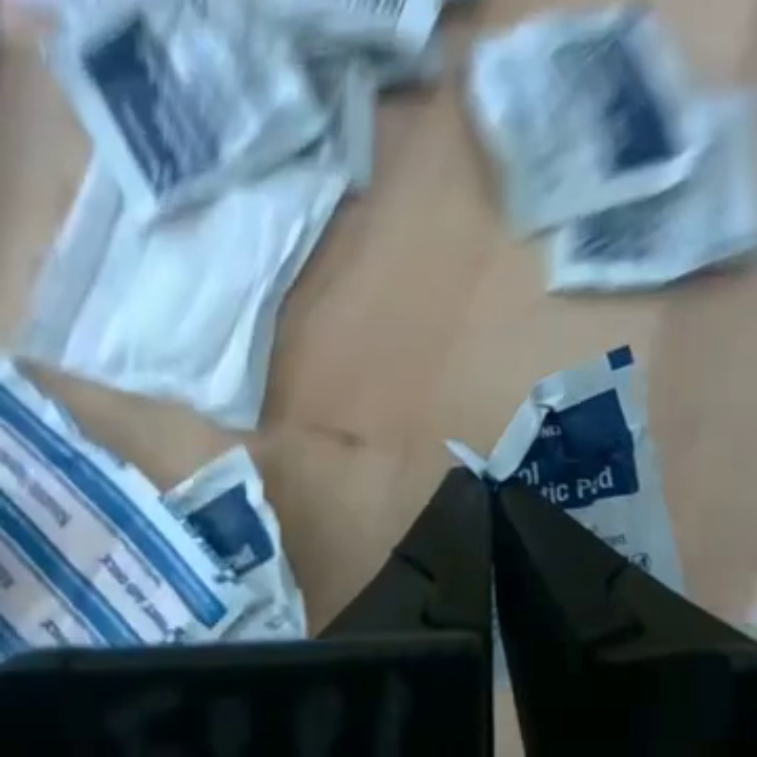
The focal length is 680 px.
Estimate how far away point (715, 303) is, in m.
0.160
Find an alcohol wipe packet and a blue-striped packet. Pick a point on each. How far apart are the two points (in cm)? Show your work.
Alcohol wipe packet: at (179, 74), depth ≈ 15.7 cm
Blue-striped packet: at (581, 93), depth ≈ 15.9 cm
Difference in the image plane ≈ 9.4 cm
Depth difference = 15.9 - 15.7 = 0.2 cm
Distance = √(difference in the image plane² + depth difference²) = √(9.4² + 0.2²) = 9.4 cm
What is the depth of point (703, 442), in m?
0.156
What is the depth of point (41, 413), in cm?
15.6
